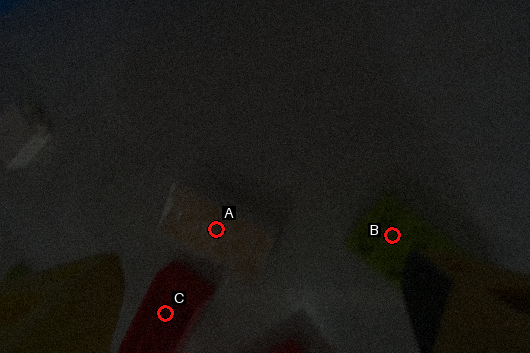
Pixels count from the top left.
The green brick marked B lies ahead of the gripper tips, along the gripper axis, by 5.5 cm.
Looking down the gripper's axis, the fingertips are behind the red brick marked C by 7.0 cm.
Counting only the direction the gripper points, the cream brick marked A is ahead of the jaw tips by 8.2 cm.
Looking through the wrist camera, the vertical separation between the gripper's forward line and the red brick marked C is 10.8 cm down.
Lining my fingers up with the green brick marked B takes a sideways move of 5.9 cm right.
